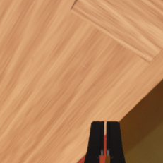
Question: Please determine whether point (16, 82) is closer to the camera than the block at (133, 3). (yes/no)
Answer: no

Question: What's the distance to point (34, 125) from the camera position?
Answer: about 39.5 centimetres

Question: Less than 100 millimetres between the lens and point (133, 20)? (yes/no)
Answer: no

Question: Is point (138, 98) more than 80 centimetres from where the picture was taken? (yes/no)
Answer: no

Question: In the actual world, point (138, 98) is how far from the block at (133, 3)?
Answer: about 13.6 centimetres

